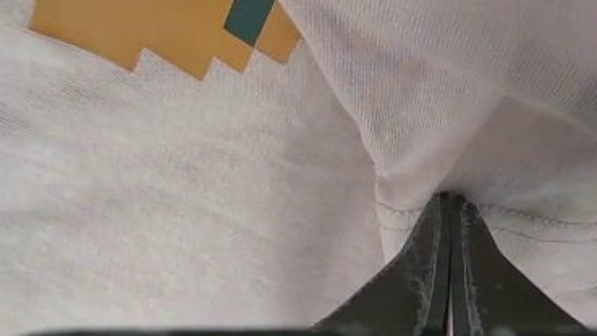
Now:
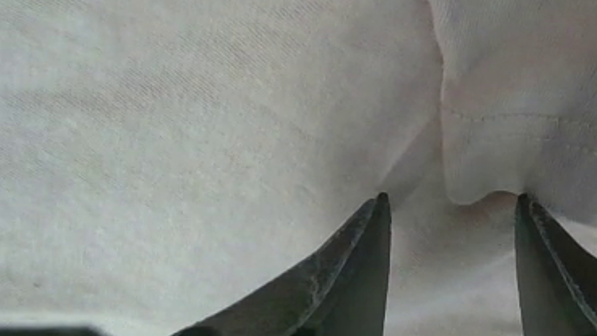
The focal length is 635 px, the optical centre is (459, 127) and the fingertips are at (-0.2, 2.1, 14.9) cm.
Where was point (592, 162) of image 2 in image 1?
[513, 241]
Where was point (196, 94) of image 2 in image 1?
[155, 206]
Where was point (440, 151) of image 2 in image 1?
[379, 238]
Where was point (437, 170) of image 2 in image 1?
[378, 254]
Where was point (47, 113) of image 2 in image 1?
[21, 230]
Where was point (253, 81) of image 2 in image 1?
[205, 193]
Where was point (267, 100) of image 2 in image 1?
[220, 208]
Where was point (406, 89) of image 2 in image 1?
[344, 191]
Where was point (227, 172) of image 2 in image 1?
[187, 270]
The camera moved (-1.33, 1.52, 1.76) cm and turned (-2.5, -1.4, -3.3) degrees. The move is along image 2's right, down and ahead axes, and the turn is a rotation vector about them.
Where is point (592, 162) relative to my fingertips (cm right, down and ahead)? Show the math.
Same point in image 1: (513, 241)
Lens distortion: small
Without the rotation = (513, 241) rotated by (2.5, 1.4, 3.3) degrees = (522, 216)
Parallax in x = 522 − 592 = -70 px
Pixels from centre = 522 − 459 = 63 px
Depth = (focal length × move right − pixels from centre × move ahead) / parallax = (635 × (-1.33) − 63 × 1.76) / (-70) = (-844.55 − 110.88) / (-70) = -955.43 / (-70) = 13.6 cm
Right of the camera = (x − centre x) × depth / focal length = (592 − 459) × 13.6 / 635 = 2.8 cm
Down from the camera = (y − centre y) × depth / focal length = (162 − 127) × 13.6 / 635 = 0.7 cm
From the fingertips = (right, down, depth) − fingertips = (2.8, 0.7, 13.6) − (-0.2, 2.1, 14.9) = (3.0, -1.4, -1.3) cm
Is that point where the fingertips would close? maybe
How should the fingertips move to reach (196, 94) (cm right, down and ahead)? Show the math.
Same point in image 1: (155, 206)
Lens distortion: small
Without the rotation = (155, 206) rotated by (2.5, 1.4, 3.3) degrees = (172, 160)
Parallax in y = 160 − 94 = 66 px
Pixels from centre = 160 − 127 = 33 px
Depth = (focal length × move down − pixels from centre × move ahead) / parallax = (635 × 1.52 − 33 × 1.76) / 66 = (965.2 − 58.08) / 66 = 907.12 / 66 = 13.7 cm
Right of the camera = (x − centre x) × depth / focal length = (196 − 459) × 13.7 / 635 = -5.7 cm
Down from the camera = (y − centre y) × depth / focal length = (94 − 127) × 13.7 / 635 = -0.7 cm
From the fingertips = (right, down, depth) − fingertips = (-5.7, -0.7, 13.7) − (-0.2, 2.1, 14.9) = (-5.5, -2.8, -1.2) cm
Is that point where the fingertips would close? no
